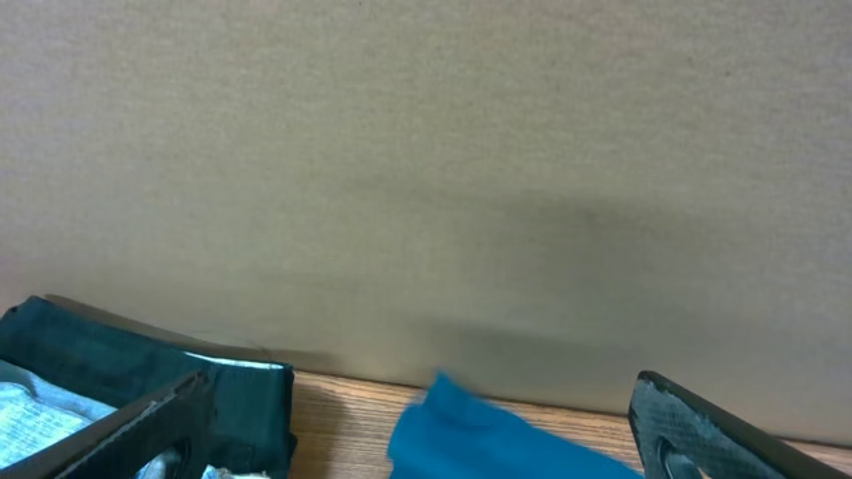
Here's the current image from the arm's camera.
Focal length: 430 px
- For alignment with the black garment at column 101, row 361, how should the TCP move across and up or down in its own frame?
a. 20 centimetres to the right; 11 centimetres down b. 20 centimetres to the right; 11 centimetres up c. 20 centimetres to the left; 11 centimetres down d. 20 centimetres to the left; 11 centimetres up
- c.
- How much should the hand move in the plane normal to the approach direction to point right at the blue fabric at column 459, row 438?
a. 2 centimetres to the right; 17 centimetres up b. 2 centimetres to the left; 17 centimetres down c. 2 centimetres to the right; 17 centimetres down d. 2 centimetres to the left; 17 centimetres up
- c.
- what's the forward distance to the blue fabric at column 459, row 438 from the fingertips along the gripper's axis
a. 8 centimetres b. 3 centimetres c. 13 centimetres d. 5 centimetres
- c.
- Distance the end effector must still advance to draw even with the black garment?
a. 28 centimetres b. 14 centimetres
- b.
